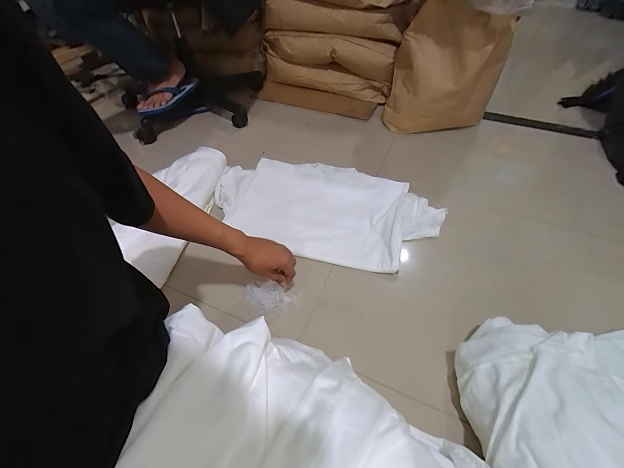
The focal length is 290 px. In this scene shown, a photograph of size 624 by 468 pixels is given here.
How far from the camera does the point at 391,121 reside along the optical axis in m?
1.171

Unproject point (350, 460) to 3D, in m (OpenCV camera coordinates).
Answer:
(0.042, 0.243, 0.310)

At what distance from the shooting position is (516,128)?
119.0 cm

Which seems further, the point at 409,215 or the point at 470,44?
the point at 470,44

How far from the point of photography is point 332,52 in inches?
47.08

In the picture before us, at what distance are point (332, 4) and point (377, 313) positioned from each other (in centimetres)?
110.5

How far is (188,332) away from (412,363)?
0.437 m

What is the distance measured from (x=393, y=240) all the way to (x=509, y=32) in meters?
0.708

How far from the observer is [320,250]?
75.5 centimetres

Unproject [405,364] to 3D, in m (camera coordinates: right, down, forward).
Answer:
(0.186, 0.260, 0.578)

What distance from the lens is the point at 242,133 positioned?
3.946ft

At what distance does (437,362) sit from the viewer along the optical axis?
1.892 ft

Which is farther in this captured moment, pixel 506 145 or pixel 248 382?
pixel 506 145

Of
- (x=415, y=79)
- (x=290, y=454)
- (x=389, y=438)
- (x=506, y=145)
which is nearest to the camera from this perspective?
(x=290, y=454)

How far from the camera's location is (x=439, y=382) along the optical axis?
1.814 feet

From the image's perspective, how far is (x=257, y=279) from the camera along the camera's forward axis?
69.4cm

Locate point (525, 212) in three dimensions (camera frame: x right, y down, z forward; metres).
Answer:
(0.676, -0.066, 0.919)

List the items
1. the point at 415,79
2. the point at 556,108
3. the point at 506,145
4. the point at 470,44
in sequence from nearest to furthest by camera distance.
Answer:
the point at 470,44, the point at 415,79, the point at 506,145, the point at 556,108

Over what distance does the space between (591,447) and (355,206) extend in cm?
61.1

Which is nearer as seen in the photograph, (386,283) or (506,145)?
(386,283)

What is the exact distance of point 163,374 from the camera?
31.0cm

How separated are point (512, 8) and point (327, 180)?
67.6cm

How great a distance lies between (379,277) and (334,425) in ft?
1.350
